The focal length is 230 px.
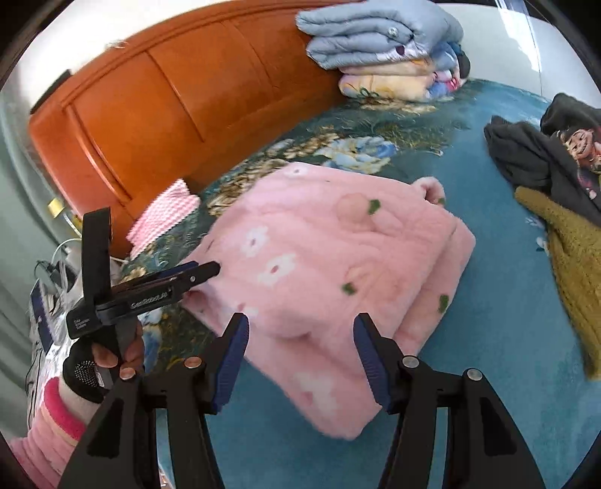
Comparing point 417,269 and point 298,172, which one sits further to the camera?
point 298,172

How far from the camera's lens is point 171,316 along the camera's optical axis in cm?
28.9

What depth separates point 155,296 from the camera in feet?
0.513

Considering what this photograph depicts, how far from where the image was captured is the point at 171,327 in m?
0.273

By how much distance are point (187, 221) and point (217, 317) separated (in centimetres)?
34.0

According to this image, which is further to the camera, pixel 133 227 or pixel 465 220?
pixel 133 227

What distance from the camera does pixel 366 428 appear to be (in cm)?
13.7

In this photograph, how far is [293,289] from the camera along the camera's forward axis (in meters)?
0.173

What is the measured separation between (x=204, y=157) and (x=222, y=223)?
42.1cm

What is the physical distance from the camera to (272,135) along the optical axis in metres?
0.679

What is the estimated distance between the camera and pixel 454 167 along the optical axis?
0.981 ft

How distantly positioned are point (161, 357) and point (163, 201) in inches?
17.04

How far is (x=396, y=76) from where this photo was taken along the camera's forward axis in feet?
1.770

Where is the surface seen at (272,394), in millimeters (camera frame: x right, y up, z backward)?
(-25, -121, -180)

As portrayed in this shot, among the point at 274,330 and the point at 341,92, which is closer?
the point at 274,330

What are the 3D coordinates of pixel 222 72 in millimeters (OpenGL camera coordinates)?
(-226, 547, -485)

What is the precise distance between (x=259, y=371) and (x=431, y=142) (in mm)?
493
